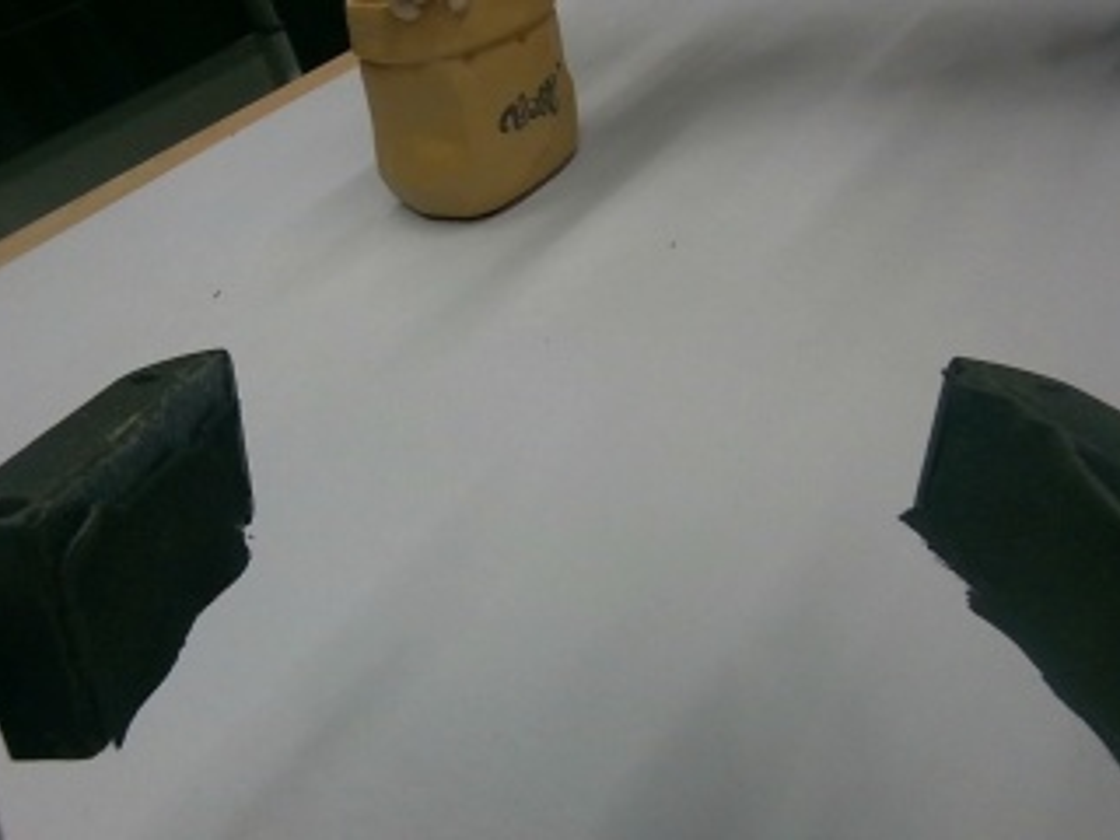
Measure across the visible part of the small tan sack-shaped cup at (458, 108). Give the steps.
Real size ≈ 7.9 cm
Edges: (372, 108), (575, 108)
Size in the image = 575 − 372 = 203 px
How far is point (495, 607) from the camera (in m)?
0.167
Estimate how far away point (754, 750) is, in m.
0.133
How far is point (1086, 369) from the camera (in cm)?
18.1
